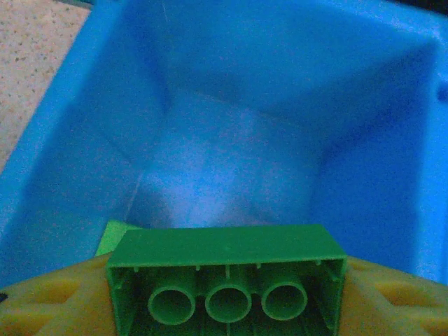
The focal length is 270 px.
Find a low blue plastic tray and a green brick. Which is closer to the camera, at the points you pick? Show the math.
Low blue plastic tray: pixel (193, 113), depth: about 21.4 cm
Green brick: pixel (254, 280), depth: about 7.9 cm
Compare the depths: 7.9 < 21.4
Closer: green brick
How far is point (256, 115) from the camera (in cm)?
20.8
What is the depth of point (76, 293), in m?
0.064
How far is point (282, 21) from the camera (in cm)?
12.3
